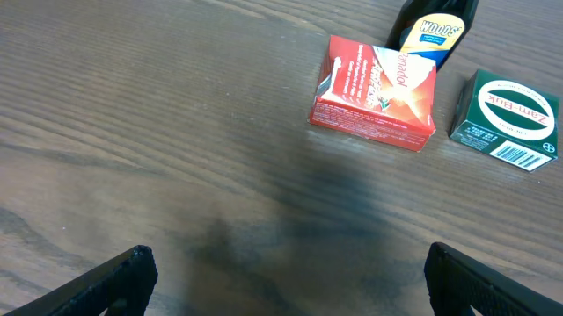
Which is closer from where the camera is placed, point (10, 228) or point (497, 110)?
point (10, 228)

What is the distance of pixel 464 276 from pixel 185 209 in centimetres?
15.8

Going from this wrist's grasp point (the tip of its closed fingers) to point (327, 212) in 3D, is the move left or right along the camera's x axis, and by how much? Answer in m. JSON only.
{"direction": "right", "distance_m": 0.030}

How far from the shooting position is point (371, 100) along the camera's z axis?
198 mm

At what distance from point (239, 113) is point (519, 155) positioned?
0.211 metres

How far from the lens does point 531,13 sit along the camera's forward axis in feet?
1.033

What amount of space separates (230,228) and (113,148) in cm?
10.3

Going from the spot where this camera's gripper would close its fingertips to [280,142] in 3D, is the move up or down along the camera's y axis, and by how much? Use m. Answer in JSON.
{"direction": "up", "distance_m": 0.046}

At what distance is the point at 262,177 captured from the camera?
20.0 cm

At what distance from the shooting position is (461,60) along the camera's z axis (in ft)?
0.889

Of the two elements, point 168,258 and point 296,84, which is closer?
point 168,258

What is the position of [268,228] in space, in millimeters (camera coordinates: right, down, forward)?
(-10, 45, 183)

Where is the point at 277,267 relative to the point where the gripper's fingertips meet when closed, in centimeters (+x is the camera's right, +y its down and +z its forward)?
(-0.3, 3.2, 7.7)

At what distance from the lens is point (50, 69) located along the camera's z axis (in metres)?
0.232

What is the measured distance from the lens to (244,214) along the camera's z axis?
18.7cm

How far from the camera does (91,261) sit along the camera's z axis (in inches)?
6.59

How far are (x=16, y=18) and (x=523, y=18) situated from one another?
50.8 centimetres

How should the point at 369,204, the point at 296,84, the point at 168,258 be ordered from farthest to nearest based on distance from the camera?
the point at 296,84
the point at 369,204
the point at 168,258

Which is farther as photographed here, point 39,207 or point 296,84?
point 296,84

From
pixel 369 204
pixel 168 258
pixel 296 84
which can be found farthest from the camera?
pixel 296 84

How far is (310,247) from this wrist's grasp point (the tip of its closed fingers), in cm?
8.9

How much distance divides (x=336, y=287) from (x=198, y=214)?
0.317 ft

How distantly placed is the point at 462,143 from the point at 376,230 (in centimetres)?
10.4

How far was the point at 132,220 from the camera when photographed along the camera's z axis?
0.590ft

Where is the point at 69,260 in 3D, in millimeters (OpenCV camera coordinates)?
(-127, 60, 167)

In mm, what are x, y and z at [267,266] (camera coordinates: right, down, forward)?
(-10, 65, 172)

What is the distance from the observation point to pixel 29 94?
0.720 feet
